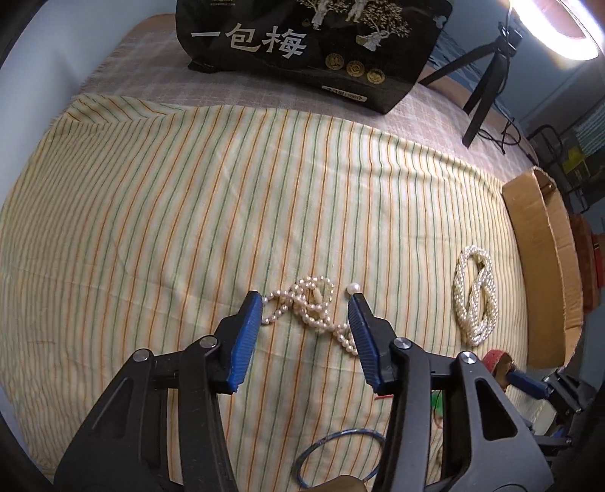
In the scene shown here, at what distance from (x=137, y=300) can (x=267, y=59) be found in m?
0.224

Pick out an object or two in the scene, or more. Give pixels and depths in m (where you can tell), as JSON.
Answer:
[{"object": "loose pearl earring", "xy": [353, 288]}, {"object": "thin pearl necklace", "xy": [310, 307]}, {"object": "black printed bag", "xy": [310, 49], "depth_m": 0.158}, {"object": "ring light tripod", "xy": [487, 87]}]

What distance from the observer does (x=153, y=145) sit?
5.58 inches

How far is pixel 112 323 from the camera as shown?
0.338 feet

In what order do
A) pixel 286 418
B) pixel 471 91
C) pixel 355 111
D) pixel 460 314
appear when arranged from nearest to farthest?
pixel 286 418 < pixel 460 314 < pixel 355 111 < pixel 471 91

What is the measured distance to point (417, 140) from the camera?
0.213 metres

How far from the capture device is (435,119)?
0.243 meters

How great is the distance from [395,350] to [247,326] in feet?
0.186

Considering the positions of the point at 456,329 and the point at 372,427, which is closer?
the point at 372,427

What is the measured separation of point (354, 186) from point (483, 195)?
0.181 m

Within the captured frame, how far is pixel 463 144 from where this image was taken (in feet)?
0.797

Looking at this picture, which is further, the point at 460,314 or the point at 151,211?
the point at 460,314

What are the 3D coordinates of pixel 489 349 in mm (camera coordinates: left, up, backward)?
(-184, -109, -156)

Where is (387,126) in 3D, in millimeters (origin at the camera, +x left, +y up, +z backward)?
(-87, 116, -210)

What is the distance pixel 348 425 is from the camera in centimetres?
11.9

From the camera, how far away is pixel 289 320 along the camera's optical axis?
133 mm

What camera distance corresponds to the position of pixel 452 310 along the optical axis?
0.521ft

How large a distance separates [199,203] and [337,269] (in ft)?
0.327
